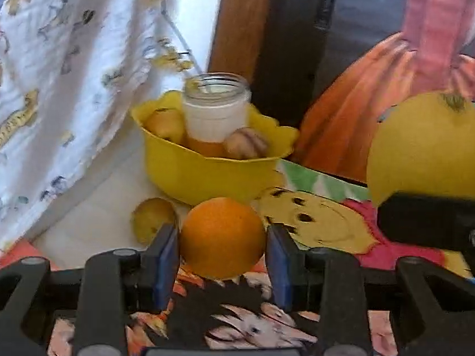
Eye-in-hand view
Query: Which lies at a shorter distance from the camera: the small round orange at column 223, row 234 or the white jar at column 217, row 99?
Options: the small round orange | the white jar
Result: the small round orange
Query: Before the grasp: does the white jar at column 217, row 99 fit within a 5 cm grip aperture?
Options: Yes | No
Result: No
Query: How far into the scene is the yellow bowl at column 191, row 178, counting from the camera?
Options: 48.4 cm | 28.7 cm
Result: 48.4 cm
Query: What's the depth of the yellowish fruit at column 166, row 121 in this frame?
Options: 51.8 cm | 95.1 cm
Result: 51.8 cm
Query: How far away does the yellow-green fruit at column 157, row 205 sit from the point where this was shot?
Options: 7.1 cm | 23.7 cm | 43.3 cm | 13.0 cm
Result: 43.3 cm
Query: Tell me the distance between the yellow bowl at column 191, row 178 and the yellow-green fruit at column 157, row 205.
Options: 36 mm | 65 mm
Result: 65 mm
